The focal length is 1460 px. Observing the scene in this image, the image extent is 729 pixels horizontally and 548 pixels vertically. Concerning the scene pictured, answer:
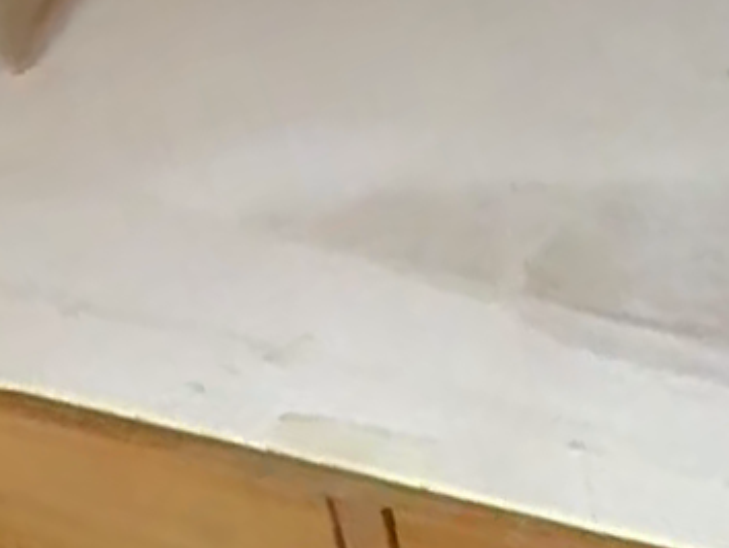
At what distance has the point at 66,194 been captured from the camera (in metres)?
0.50

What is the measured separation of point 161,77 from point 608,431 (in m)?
0.22

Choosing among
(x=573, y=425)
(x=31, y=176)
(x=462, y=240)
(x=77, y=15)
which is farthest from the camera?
(x=77, y=15)

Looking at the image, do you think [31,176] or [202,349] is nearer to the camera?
[202,349]

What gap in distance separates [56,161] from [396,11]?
0.14 m

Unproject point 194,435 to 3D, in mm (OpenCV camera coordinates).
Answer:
(-50, 48, 432)

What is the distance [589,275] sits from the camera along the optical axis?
45.6 cm

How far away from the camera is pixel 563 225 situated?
1.548 ft

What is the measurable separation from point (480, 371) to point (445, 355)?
0.01m

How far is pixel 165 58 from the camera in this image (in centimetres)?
54.9

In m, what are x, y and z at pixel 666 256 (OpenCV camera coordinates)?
(0.095, -0.006, 0.459)

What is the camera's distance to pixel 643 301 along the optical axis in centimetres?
44.7

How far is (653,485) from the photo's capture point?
1.304 ft

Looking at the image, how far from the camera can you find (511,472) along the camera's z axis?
407 millimetres

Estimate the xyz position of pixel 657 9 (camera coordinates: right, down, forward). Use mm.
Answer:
(107, -96, 538)

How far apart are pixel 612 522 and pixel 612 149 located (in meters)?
0.15

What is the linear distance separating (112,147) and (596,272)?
0.576 feet

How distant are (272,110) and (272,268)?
0.07 meters

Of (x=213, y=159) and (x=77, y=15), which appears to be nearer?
(x=213, y=159)

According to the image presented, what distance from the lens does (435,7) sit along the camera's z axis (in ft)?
1.80

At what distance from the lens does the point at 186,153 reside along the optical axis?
1.672 ft

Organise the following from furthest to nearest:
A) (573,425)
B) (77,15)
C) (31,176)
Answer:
1. (77,15)
2. (31,176)
3. (573,425)

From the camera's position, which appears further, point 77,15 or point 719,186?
point 77,15
